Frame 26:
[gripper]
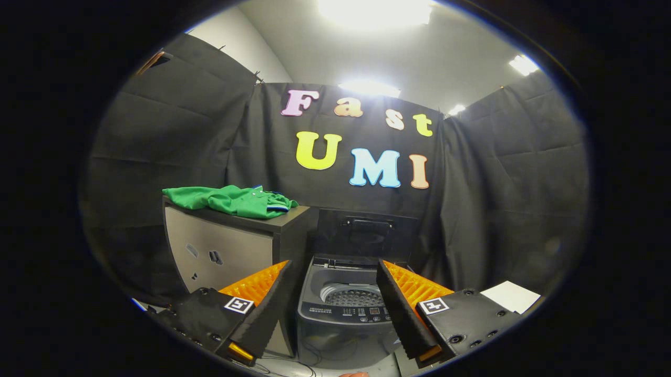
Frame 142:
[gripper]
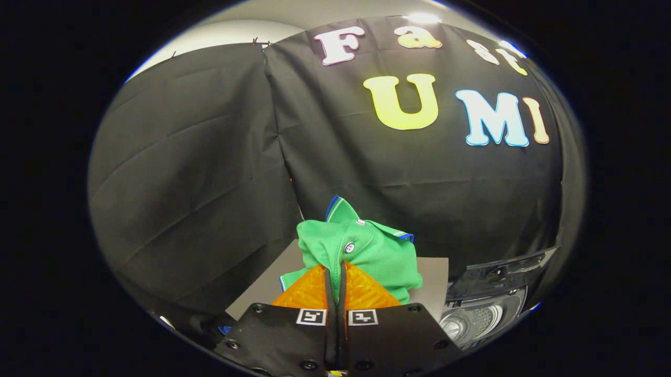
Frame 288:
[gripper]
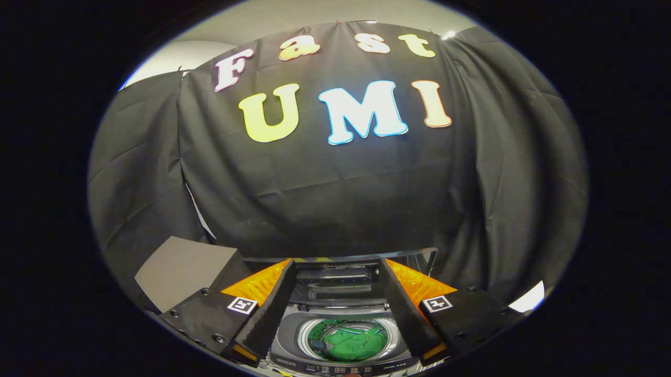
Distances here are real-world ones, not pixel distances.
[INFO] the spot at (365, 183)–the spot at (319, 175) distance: 21.1 cm
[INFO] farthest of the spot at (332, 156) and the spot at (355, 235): the spot at (355, 235)
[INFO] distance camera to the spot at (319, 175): 76.5 cm
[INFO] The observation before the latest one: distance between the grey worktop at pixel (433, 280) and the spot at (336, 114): 72.3 cm
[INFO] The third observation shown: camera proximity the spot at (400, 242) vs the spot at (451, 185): the spot at (451, 185)
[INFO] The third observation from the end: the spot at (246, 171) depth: 100.1 cm
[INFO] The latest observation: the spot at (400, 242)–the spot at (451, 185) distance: 46.5 cm
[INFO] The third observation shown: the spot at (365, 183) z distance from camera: 75.8 cm
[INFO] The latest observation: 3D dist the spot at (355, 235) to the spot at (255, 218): 54.8 cm
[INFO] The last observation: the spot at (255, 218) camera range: 83.7 cm
